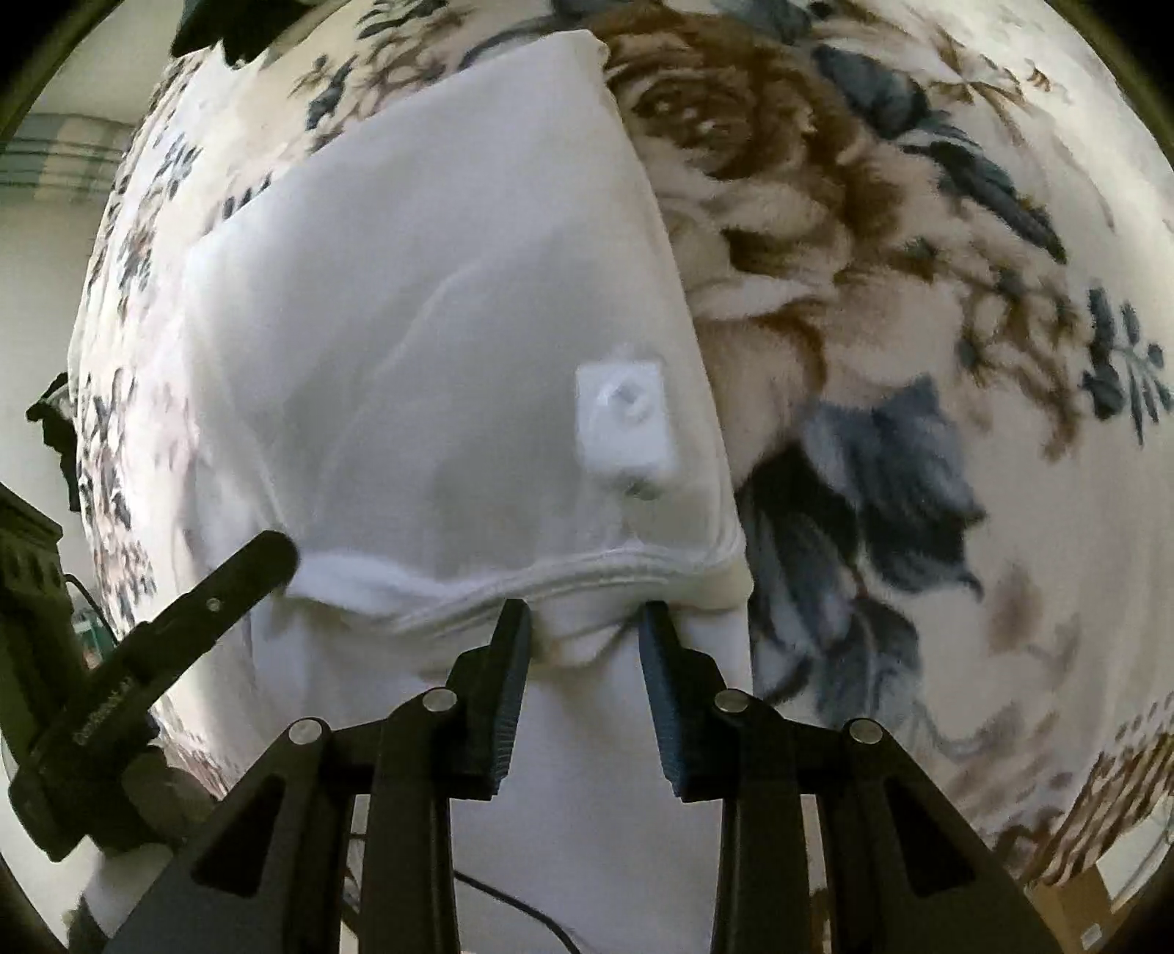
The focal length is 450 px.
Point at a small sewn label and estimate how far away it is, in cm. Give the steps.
Pixel: (628, 419)
Endpoints: (610, 360), (636, 497)
Apparent size = √((636 − 610)² + (497 − 360)²) = 139 px
Real size ≈ 3.3 cm
Distance from the camera = focal length × real size / apparent size = 450 × 3.3 / 139 = 10.7 cm
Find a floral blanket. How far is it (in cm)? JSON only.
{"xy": [918, 257], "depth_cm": 8.8}
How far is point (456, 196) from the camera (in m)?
0.103
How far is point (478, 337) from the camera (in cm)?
11.1
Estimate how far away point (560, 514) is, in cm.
11.4
